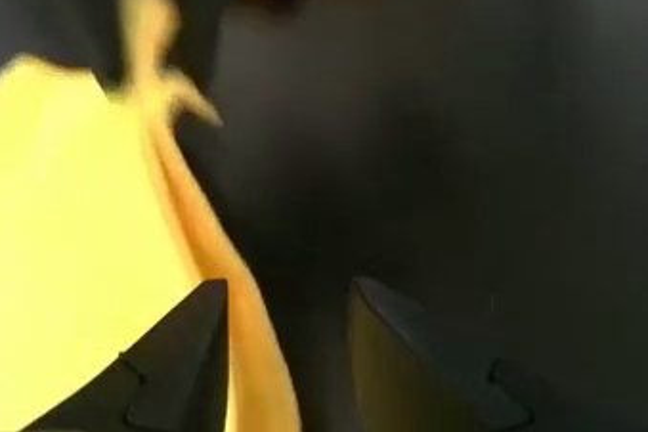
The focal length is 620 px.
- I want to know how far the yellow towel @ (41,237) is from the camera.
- 0.225 m.
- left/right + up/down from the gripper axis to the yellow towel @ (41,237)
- Left: 0.081 m, then down: 0.033 m.
